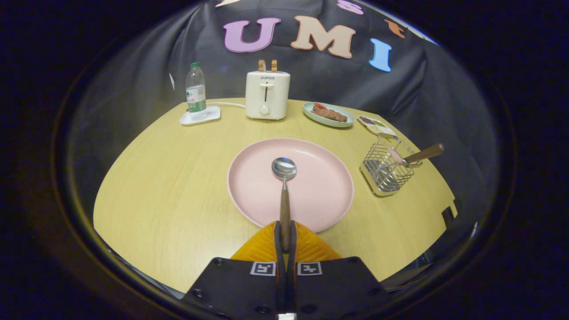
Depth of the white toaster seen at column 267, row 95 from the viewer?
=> The camera is 34.7 centimetres from the white toaster seen at column 267, row 95.
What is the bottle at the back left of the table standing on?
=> The bottle is standing on a small white tray or coaster.
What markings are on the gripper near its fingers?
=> Black and white square tag patterns
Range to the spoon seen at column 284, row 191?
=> It's about 20.4 centimetres away.
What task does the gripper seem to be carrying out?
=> It seems to be moving a spoon to or from a pink plate.
